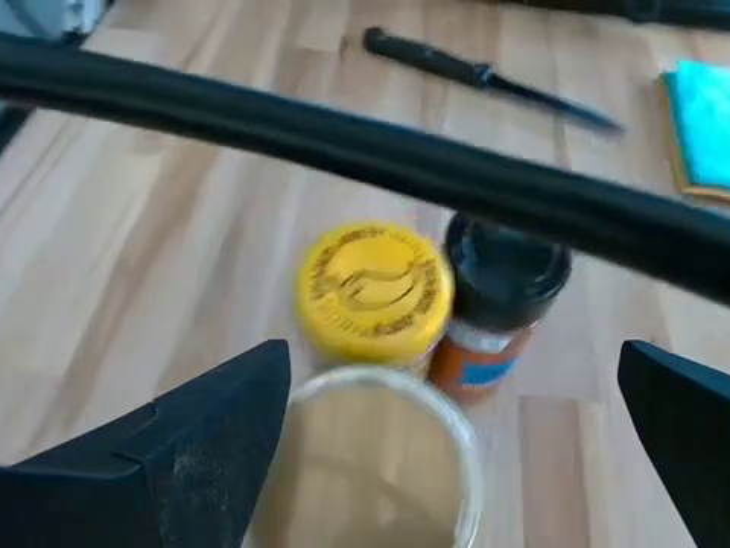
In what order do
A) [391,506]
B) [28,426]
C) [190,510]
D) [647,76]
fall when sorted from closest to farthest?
[190,510] → [391,506] → [28,426] → [647,76]

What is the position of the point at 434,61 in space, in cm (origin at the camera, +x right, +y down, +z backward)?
(5.3, -16.1, -37.1)

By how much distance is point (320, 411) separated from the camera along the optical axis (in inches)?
5.03

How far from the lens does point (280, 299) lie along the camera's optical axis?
272 mm

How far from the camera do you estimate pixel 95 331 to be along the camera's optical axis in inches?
10.33

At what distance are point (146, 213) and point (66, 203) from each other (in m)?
0.049

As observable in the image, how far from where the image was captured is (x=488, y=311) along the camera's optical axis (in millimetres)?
160

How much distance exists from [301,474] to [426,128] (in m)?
0.276

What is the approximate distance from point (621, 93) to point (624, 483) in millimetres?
294

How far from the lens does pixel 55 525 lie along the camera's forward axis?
0.159ft

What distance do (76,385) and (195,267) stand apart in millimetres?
81

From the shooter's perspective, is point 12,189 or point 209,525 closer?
point 209,525

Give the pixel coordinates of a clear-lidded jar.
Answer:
(370, 455)

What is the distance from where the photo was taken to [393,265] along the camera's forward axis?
6.05 inches

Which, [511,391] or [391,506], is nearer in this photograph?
[391,506]

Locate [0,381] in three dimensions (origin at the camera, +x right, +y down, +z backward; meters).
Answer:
(-0.172, 0.051, -0.248)

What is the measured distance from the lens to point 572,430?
23.2 cm

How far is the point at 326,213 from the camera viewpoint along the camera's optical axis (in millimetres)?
304
